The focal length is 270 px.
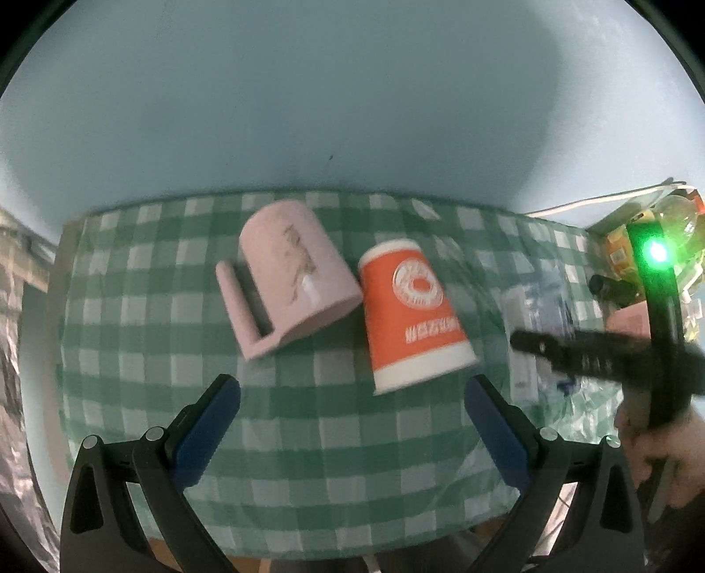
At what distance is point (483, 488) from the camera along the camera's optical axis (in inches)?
8.38

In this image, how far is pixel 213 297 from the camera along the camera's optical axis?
0.229 m

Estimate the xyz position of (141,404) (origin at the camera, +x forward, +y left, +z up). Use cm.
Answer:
(18.7, 20.3, -10.5)

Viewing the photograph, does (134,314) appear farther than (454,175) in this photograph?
No

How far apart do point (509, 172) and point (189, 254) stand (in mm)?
355

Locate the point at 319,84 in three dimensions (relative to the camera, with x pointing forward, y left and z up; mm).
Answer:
(152, 23, 155)

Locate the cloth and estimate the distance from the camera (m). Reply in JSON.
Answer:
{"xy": [308, 463], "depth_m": 0.203}

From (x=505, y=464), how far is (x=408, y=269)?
0.151m

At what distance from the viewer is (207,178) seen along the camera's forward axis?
235 mm

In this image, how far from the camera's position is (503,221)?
30.8cm

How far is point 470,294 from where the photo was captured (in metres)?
0.270

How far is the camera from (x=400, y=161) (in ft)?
0.792

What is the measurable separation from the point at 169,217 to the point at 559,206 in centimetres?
51.0

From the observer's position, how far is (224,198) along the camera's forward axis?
257 mm

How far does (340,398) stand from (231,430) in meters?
0.103

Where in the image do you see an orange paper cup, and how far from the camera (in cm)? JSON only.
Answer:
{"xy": [414, 308], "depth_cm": 18.1}

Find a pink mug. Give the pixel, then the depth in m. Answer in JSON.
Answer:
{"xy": [291, 282], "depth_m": 0.175}

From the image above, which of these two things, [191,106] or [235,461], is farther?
[235,461]

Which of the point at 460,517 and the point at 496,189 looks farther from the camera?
the point at 496,189

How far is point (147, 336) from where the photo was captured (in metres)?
0.207
